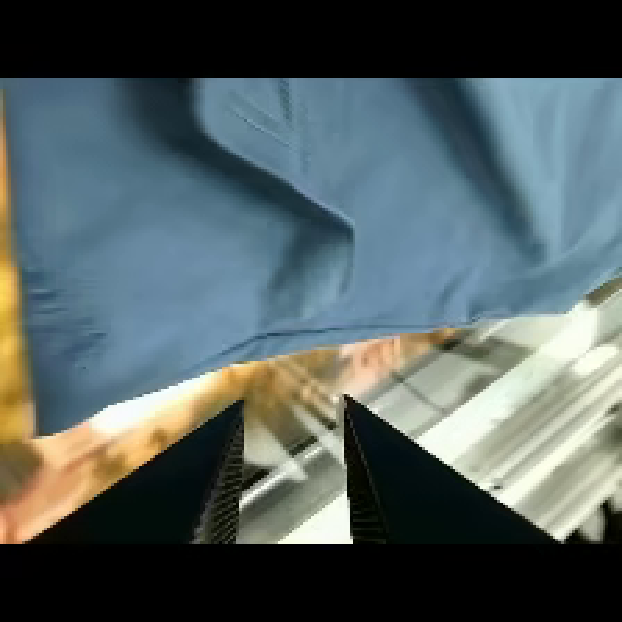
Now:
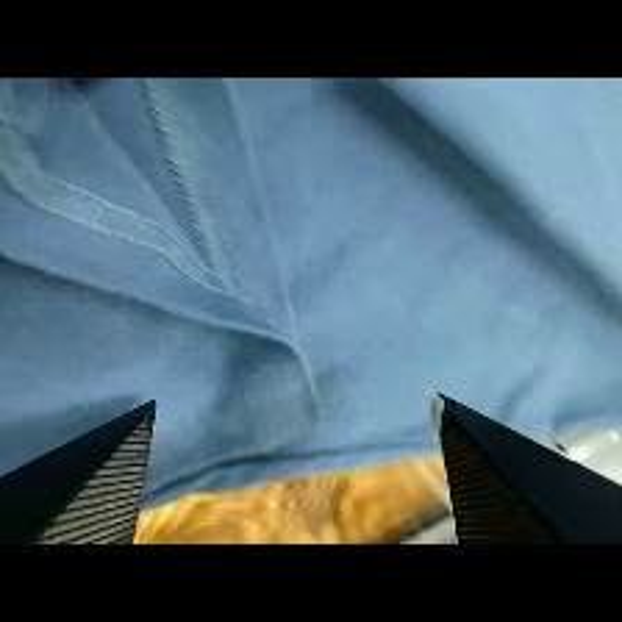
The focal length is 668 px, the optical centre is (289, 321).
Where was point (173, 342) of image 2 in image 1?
[255, 224]
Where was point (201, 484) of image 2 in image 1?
[241, 354]
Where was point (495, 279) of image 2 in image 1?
[456, 193]
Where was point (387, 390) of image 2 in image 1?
[378, 277]
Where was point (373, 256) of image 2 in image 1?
[389, 166]
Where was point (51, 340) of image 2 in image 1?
[173, 214]
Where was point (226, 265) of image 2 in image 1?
[302, 161]
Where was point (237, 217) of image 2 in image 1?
[315, 123]
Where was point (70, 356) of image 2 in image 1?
[183, 230]
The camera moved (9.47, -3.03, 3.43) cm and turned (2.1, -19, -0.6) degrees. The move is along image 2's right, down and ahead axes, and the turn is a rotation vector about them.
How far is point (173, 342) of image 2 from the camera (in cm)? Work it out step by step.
Same point in image 1: (255, 224)
Lens distortion: small
Without the rotation = (255, 224) rotated by (-2.1, 19, 0.6) degrees = (482, 247)
Shift in x = 482 - 173 = 309 px
Pixels from centre = 482 - 289 = 193 px
Depth = (focal length * move right - pixels from centre * move ahead) / shift = (668 * 9.47 - 193 * 3.43) / 309 = (6325.96 - 661.99) / 309 = 5663.97 / 309 = 18.3 cm
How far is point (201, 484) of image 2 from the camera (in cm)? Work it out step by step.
Same point in image 1: (241, 354)
Lens distortion: small
Without the rotation = (241, 354) rotated by (-2.1, 19, 0.6) degrees = (466, 381)
Shift in x = 466 - 201 = 265 px
Pixels from centre = 466 - 289 = 177 px
Depth = (focal length * move right - pixels from centre * move ahead) / shift = (668 * 9.47 - 177 * 3.43) / 265 = (6325.96 - 607.11) / 265 = 5718.85 / 265 = 21.6 cm
